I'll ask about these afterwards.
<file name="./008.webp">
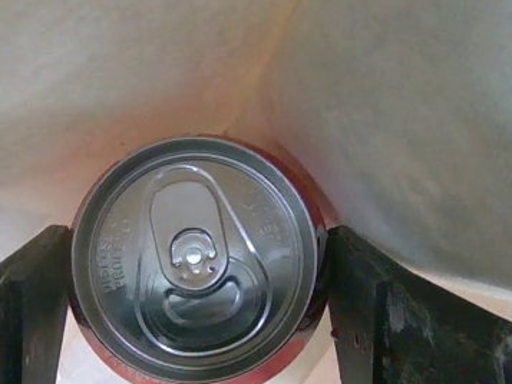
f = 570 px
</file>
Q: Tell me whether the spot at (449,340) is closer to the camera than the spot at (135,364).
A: yes
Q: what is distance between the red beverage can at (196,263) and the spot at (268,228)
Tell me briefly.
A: The distance is about 1.8 centimetres.
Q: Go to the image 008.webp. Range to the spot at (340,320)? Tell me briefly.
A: The spot at (340,320) sits about 13.2 centimetres away.
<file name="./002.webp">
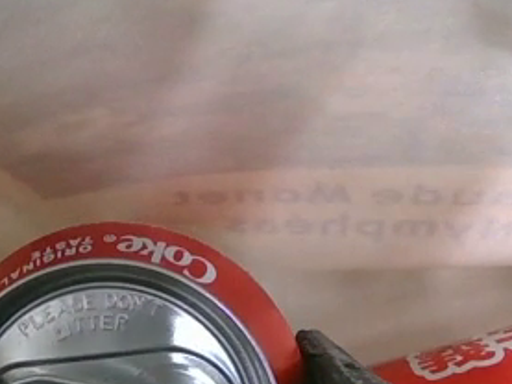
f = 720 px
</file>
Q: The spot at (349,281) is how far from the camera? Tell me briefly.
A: It's about 22.9 centimetres away.
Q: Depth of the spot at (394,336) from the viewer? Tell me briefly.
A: Somewhere near 22.2 centimetres.
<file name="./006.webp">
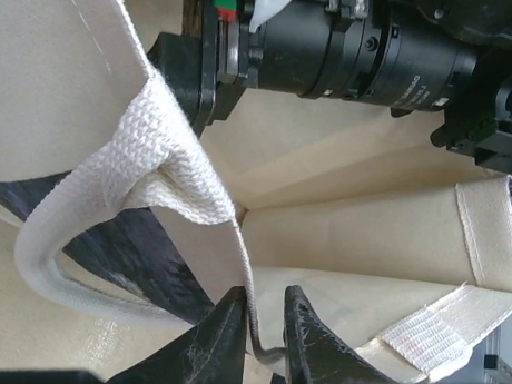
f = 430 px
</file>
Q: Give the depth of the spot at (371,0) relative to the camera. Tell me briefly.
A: I'd estimate 18.0 centimetres.
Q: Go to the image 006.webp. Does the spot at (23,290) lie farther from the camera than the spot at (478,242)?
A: yes
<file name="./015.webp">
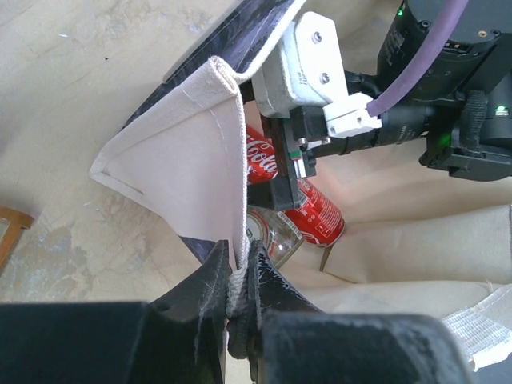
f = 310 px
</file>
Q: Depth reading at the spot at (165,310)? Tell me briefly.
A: It's roughly 6.9 centimetres from the lens.
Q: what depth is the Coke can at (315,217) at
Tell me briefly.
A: I'd say 40.6 centimetres.
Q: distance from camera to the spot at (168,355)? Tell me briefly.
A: 4.7 centimetres or so.
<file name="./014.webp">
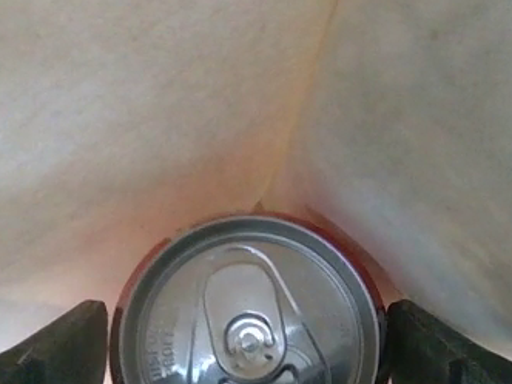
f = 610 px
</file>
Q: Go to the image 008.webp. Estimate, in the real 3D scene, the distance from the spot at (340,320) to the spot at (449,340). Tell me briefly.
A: I get 5.3 centimetres.
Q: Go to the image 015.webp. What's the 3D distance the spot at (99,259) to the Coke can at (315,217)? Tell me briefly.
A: ~25.9 centimetres
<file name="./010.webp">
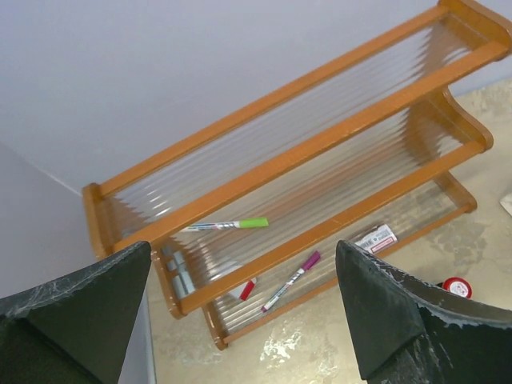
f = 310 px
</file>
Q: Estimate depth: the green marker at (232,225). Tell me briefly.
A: Its depth is about 45.5 centimetres.
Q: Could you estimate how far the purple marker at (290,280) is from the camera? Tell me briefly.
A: Estimated at 54.7 centimetres.
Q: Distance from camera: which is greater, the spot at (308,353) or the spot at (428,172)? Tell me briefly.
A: Looks like the spot at (308,353).
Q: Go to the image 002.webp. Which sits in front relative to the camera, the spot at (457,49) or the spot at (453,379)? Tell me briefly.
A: Going with the spot at (457,49).
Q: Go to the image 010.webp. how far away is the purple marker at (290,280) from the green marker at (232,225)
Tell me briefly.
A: 16.9 centimetres
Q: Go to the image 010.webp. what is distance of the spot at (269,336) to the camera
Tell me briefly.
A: Its depth is about 52.6 centimetres.
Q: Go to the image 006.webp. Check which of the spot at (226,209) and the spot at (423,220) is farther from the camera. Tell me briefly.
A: That's the spot at (423,220).
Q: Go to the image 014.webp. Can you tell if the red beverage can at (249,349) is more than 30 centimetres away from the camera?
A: no
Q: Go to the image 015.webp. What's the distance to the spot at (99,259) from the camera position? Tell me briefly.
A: I'd say 33.1 centimetres.
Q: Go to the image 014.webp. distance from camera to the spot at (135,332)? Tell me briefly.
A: That's 14.1 centimetres.
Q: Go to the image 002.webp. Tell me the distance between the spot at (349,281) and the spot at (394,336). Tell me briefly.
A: roughly 2.1 centimetres
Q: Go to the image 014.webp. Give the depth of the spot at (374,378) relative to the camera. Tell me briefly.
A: It's roughly 13.7 centimetres from the lens.
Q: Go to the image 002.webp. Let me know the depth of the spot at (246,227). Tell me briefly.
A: Looks like 21.3 centimetres.
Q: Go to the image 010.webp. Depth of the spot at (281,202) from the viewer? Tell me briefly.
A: The depth is 46.4 centimetres.
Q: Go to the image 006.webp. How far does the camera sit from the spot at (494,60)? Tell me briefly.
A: Around 18.9 centimetres.
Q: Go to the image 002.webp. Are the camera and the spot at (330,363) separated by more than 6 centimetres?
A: yes
